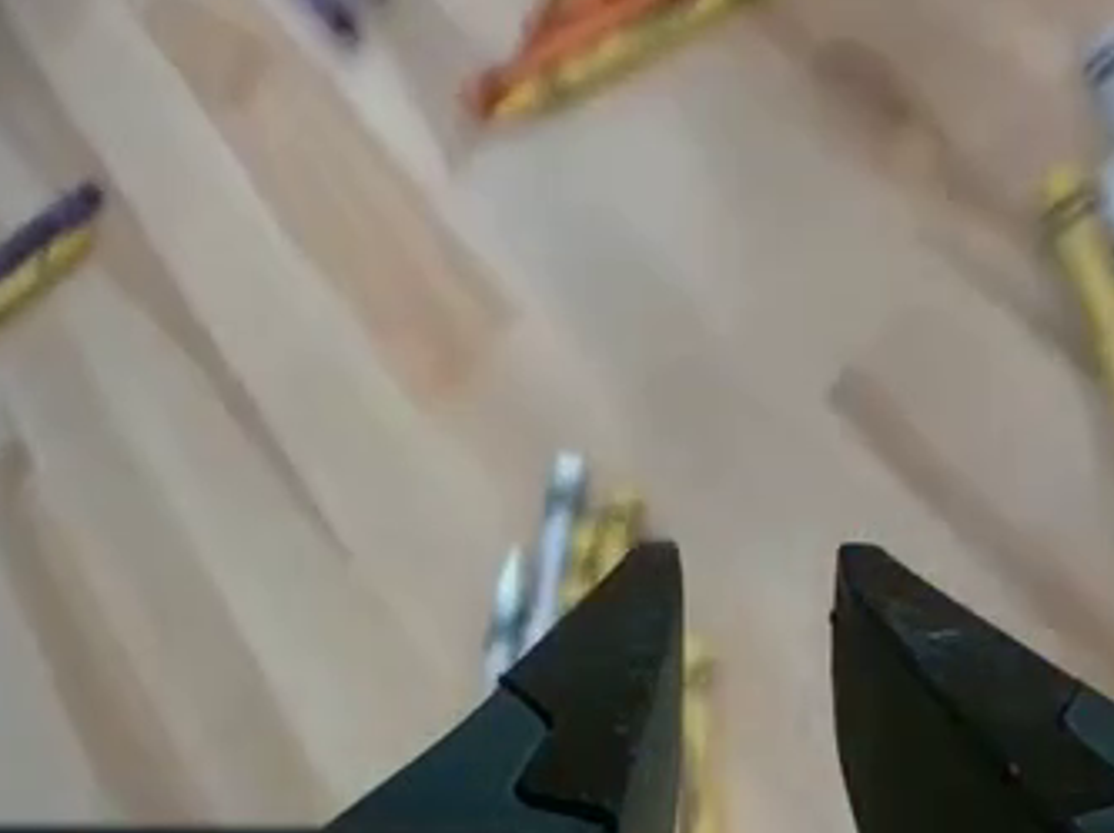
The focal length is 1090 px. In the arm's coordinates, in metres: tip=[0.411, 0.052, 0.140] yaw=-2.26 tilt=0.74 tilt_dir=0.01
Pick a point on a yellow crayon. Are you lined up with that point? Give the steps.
Yellow crayon: at (1068, 192)
Where the gripper would land if it went straight down: (1066, 616)
Offset right in the picture ≈ 0.007 m
Offset up in the picture ≈ 0.090 m
Picture right, in the arm's axes = (cos(yaw), sin(yaw)) = (cos(-2.26), sin(-2.26)) = (-0.636, -0.772)
Picture up, in the arm's axes = (-sin(yaw), cos(yaw)) = (0.772, -0.636)
Move = offset right · picture right + offset up · picture up = 0.007 · (-0.636, -0.772) + 0.090 · (0.772, -0.636) = (0.065, -0.063) m
Target = tip + move = (0.411, 0.052) + (0.065, -0.063) = (0.476, -0.011) m
Distance to move = √(0.065² + (-0.063)²) = 0.091 m
Lined up (within 0.02 m)? 0.091 ≥ 0.02, so no
